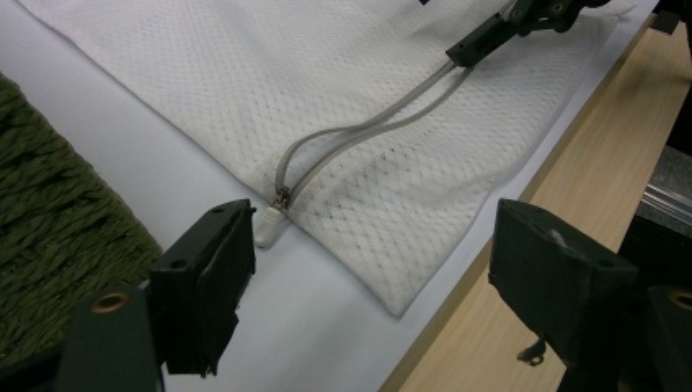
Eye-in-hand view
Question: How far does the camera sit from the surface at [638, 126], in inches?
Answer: Around 10.3 inches

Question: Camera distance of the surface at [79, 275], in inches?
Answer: Around 5.5 inches

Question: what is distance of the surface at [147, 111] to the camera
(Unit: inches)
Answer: Around 9.1 inches

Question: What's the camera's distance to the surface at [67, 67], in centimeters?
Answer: Around 25.2 centimeters

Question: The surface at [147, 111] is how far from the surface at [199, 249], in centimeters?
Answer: Around 19.6 centimeters

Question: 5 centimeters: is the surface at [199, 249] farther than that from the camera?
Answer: Yes

